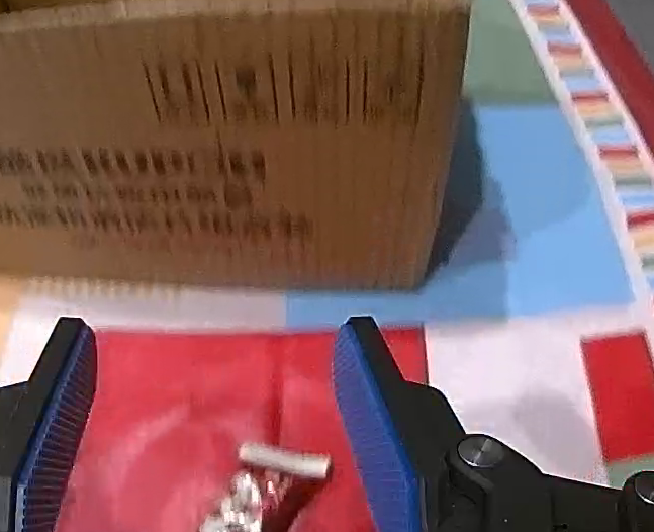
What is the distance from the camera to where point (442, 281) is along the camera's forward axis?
0.28 meters

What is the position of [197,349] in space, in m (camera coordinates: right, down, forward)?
(-0.055, 0.037, 0.266)

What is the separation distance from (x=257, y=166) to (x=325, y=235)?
46 mm

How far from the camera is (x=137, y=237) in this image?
244 mm

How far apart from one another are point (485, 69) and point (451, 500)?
33.6 centimetres

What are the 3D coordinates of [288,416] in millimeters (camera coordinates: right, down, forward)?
(-14, 61, 249)

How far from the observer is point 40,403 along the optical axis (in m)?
0.09

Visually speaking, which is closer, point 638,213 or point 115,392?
point 115,392

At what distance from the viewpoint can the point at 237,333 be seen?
270 millimetres

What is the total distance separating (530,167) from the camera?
323 mm

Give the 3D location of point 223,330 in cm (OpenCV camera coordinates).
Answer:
(-4.5, 2.9, 27.2)

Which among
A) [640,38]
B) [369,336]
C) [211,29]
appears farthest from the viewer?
[640,38]

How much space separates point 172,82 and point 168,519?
16.1cm

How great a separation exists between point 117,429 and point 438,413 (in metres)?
0.18

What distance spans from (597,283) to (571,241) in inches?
1.05

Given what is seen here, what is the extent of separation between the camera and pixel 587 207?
1.008ft

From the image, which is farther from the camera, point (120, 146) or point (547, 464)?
point (547, 464)

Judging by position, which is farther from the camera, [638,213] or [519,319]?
[638,213]

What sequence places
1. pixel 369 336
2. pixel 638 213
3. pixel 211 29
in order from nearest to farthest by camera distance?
1. pixel 369 336
2. pixel 211 29
3. pixel 638 213

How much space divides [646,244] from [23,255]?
1.001ft

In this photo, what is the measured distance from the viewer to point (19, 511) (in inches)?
2.81

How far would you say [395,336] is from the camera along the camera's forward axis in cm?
26.9

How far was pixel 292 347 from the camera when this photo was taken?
10.50 inches
